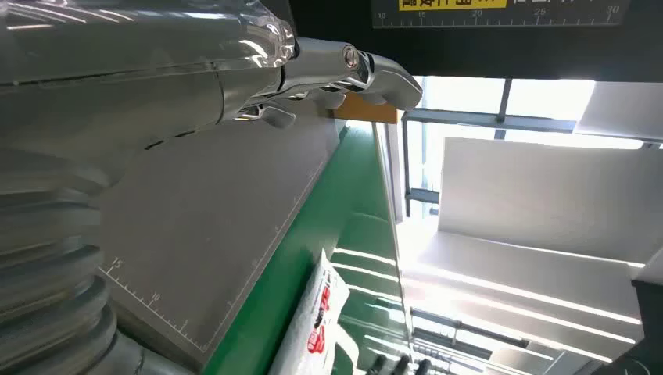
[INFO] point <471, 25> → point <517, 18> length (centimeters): 3.5
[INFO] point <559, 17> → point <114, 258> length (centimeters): 36.3
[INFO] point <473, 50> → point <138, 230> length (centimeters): 30.8
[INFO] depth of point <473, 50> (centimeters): 30.3
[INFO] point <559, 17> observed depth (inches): 10.3
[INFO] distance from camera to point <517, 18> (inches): 10.8
